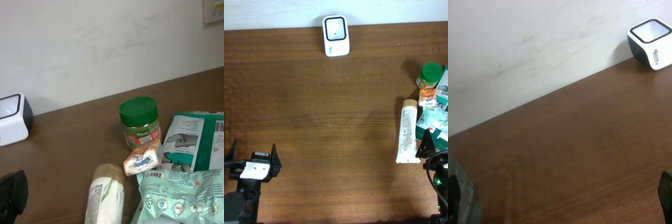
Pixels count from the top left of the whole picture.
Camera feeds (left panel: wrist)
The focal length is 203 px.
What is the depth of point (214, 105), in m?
0.46
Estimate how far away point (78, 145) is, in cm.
43.9
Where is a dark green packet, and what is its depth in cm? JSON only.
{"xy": [211, 140], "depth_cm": 33.6}
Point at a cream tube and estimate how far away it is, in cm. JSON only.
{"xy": [106, 198], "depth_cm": 24.4}
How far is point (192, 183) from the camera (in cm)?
24.8
